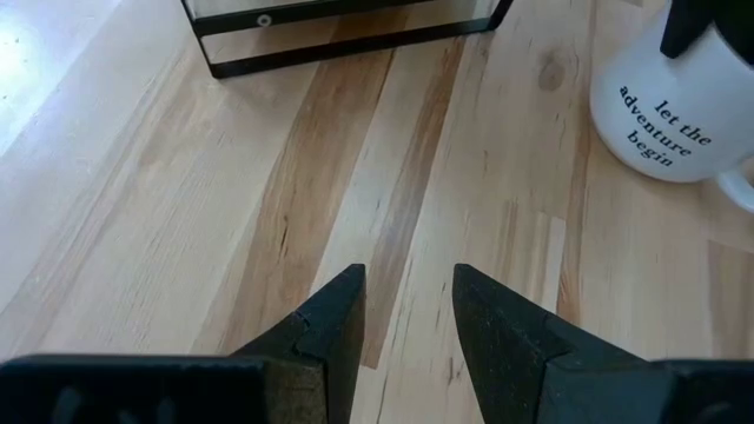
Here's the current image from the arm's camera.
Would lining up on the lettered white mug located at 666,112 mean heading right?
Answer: yes
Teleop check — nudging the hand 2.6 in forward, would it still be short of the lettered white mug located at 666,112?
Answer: yes
